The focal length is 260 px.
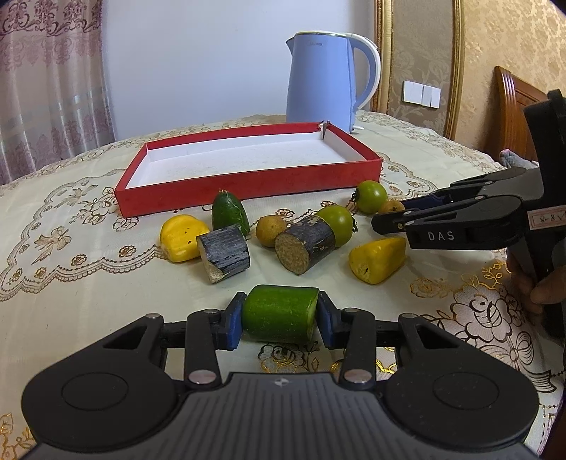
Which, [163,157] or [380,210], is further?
[163,157]

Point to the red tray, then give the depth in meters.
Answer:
(248, 188), 0.275 meters

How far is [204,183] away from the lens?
258 millimetres

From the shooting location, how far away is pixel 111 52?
2.770 feet

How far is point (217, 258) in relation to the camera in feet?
0.56

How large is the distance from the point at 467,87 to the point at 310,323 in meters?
1.24

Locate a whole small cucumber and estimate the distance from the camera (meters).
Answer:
(229, 212), 0.212 meters

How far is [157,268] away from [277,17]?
1108mm

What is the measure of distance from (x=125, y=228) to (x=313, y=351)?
0.22m

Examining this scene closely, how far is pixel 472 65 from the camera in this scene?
73.1cm

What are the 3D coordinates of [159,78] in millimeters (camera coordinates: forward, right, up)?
(964, -557, 720)

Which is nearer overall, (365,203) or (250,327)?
(250,327)

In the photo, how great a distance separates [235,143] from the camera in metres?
0.42

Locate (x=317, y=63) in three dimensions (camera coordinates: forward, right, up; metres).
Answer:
(0.441, 0.073, 0.340)

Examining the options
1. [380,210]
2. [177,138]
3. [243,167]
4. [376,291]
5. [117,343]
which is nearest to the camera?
[117,343]

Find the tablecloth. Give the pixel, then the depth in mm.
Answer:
[71, 283], 172 mm

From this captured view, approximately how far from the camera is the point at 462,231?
131mm

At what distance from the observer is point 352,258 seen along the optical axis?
0.620 ft

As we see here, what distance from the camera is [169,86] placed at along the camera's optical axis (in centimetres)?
99.5

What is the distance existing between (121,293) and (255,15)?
44.99 inches

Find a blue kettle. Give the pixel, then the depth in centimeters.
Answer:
(324, 81), 46.1 centimeters
